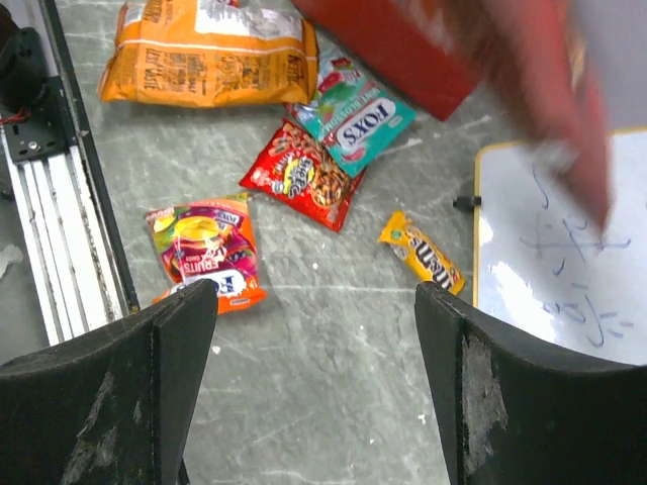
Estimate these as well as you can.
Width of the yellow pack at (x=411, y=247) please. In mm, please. 43mm
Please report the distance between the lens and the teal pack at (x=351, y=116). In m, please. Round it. 0.53m
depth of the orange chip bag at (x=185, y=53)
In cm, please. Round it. 53cm
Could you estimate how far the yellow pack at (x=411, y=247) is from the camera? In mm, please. 501mm
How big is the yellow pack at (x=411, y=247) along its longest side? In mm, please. 127mm
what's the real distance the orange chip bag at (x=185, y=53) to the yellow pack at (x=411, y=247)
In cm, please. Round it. 40cm
